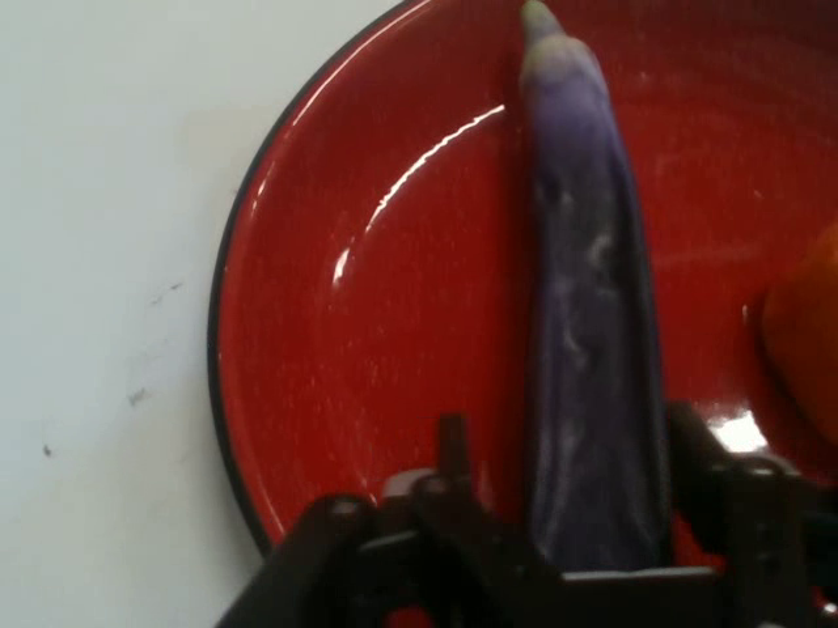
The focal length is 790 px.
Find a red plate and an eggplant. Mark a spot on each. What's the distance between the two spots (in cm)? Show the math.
Red plate: at (371, 314), depth ≈ 24.1 cm
Eggplant: at (600, 467), depth ≈ 19.2 cm
Difference across the image ≈ 6.9 cm
Depth difference = 24.1 − 19.2 = 4.9 cm
Total distance = √(difference across the image² + depth difference²) = √(6.9² + 4.9²) = 8.5 cm
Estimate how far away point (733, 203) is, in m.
0.249
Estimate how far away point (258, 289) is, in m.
0.222
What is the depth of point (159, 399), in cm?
23.9
